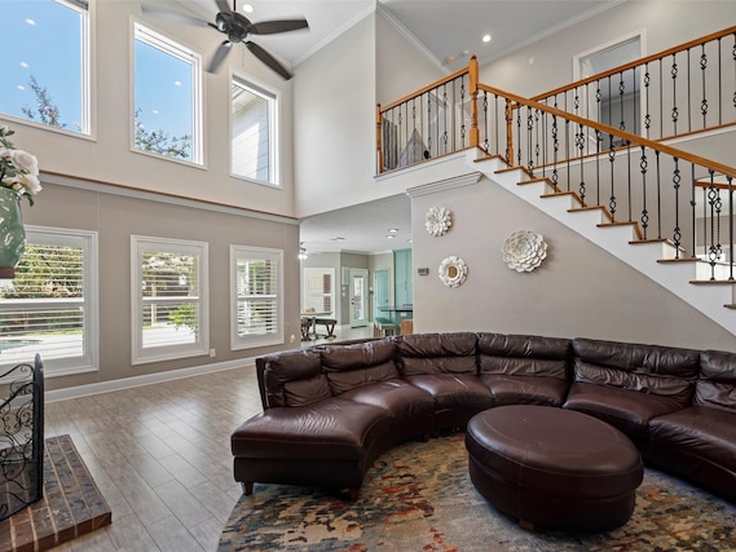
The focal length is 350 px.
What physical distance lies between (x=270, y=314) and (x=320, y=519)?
4729mm

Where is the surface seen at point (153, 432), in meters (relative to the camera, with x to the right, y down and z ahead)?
(-2.00, 1.46, 3.26)

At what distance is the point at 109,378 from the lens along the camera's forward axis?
4.55 meters

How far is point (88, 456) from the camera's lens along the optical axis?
2774 millimetres

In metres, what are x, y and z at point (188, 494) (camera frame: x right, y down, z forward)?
(-1.18, 1.43, 2.29)

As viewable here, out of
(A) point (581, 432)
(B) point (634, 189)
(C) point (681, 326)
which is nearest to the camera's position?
(A) point (581, 432)

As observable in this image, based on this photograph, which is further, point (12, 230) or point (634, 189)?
point (634, 189)

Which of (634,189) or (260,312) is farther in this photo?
(260,312)

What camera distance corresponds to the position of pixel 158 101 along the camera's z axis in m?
5.26

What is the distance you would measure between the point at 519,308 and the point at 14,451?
469 cm

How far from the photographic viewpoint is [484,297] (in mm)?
4366

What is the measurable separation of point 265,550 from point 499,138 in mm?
7244

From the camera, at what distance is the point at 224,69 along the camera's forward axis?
229 inches

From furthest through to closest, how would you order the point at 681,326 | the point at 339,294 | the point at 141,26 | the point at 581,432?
the point at 339,294 > the point at 141,26 > the point at 681,326 > the point at 581,432

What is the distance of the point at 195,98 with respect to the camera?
557cm

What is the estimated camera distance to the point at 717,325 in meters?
3.01

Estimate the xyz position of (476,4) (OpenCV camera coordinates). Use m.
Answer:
(1.76, -4.40, 5.63)

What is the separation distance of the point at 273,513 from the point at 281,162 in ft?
19.3

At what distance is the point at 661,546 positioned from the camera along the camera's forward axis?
1.81 meters

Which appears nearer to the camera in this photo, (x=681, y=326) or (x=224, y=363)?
(x=681, y=326)

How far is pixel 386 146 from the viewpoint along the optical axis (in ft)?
18.3

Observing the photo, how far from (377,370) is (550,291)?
2.16m

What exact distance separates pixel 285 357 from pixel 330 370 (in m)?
0.49
